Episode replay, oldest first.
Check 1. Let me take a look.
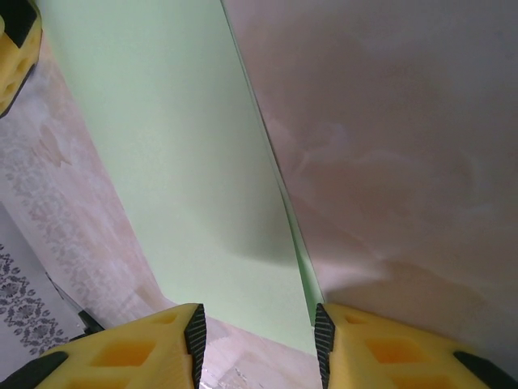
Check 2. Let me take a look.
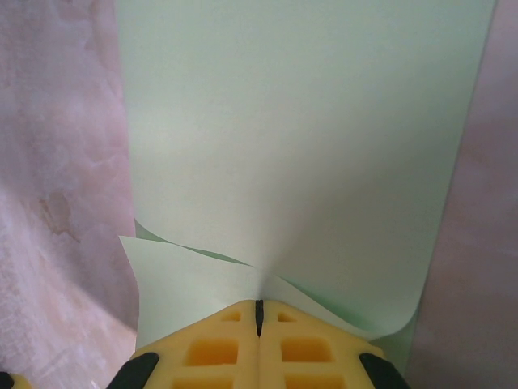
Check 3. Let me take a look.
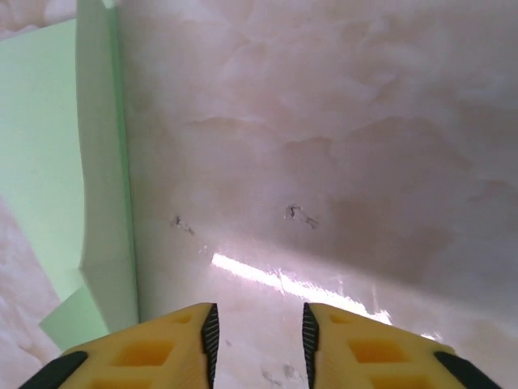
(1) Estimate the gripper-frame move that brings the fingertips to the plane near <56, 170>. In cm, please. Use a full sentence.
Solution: In the tool frame, the plane near <56, 170> is offset from the fingertips by 10.2 cm to the left, 1.6 cm up and 8.0 cm forward.
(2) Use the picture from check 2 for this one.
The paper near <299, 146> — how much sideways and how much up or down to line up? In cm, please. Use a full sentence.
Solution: You point straight at the paper near <299, 146> after moving 0.9 cm to the right and 5.0 cm up.
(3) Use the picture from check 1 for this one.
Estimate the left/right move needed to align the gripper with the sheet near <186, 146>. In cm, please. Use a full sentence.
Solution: The lateral shift required before the jaws line up with the sheet near <186, 146> is 2.3 cm to the left.
